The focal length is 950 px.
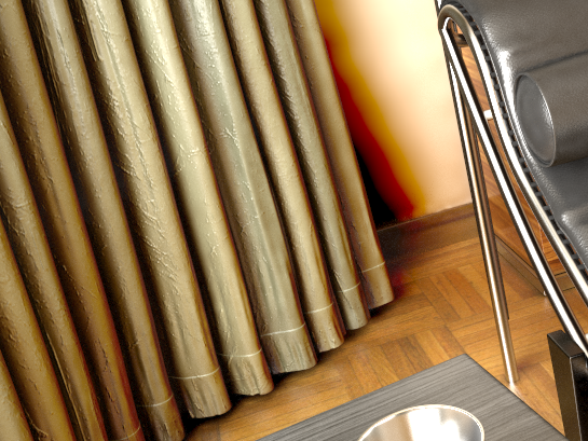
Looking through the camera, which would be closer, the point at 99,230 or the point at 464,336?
the point at 99,230

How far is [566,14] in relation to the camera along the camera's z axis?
1.30 meters

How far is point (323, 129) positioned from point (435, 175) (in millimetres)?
471

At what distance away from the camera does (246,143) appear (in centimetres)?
190

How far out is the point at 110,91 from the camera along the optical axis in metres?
1.73

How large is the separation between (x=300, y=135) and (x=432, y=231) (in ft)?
2.03

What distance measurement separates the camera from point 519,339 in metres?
1.98

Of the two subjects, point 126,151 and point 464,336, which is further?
point 464,336

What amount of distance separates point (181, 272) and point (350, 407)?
3.20 feet

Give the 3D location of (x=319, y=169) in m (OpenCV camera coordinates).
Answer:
(0.06, -0.11, 2.04)

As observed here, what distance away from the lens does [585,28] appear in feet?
4.25

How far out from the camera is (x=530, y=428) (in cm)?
81

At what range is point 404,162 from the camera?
242 cm

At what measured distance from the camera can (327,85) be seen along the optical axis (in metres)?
2.07

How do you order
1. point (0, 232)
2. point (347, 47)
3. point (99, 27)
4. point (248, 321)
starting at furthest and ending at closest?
point (347, 47) > point (248, 321) > point (99, 27) > point (0, 232)

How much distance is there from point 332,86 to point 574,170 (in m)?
0.91

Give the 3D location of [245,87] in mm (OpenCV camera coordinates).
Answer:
(-97, -267, 1918)

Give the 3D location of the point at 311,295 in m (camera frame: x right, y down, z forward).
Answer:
(0.04, 0.16, 2.06)

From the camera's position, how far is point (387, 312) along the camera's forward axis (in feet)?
7.35

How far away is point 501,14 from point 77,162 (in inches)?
31.4

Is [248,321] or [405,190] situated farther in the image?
[405,190]

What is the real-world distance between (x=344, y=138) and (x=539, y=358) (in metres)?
0.63

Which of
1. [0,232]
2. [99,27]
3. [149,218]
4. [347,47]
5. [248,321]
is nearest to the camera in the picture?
[0,232]
